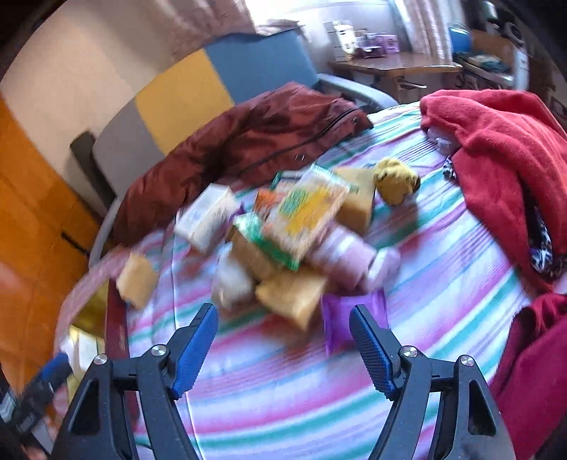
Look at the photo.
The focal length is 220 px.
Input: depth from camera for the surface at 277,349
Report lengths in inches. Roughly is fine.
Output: 8 inches
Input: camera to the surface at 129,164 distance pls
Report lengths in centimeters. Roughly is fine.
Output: 79 centimeters
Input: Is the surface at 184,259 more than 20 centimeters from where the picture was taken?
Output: yes
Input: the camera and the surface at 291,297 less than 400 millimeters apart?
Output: yes
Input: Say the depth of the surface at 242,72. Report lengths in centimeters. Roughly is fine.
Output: 65 centimeters
